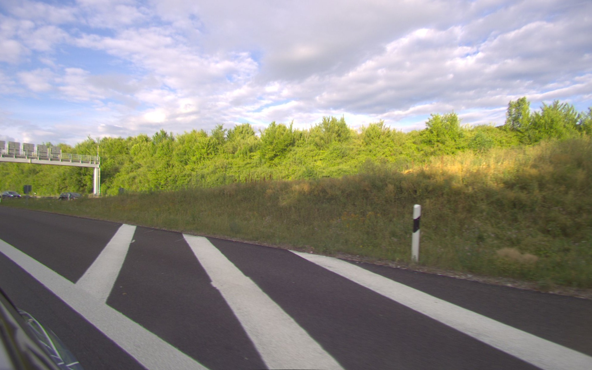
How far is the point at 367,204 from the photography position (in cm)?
972

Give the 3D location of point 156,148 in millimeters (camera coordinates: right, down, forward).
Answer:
(-32192, -8286, 73231)

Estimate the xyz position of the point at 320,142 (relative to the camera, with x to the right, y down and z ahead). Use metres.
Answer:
(5.02, -6.98, 52.80)

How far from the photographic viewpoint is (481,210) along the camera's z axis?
296 inches

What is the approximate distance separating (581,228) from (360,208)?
5.04 m

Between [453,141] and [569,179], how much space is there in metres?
44.1

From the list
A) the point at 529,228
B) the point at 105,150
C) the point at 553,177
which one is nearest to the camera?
the point at 529,228

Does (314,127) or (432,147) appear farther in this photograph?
(314,127)

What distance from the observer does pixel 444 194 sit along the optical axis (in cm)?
875

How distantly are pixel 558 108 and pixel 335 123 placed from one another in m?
32.4

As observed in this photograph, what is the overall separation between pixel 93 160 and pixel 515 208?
78.9m

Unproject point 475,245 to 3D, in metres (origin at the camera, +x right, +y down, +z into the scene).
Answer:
(3.66, 1.18, 6.12)

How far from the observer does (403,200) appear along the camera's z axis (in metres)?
9.42

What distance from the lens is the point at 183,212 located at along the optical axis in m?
13.6

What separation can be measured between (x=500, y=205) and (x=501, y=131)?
48.2 m

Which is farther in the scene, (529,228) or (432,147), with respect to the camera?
(432,147)

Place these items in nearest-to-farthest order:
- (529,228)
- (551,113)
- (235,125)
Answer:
(529,228) → (551,113) → (235,125)

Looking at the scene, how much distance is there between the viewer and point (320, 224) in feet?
28.5

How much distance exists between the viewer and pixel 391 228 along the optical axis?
795 centimetres

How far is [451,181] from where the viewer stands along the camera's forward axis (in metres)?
8.85

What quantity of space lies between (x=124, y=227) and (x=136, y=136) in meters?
76.5

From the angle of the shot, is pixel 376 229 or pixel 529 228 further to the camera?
pixel 376 229

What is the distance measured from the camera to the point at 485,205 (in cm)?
740
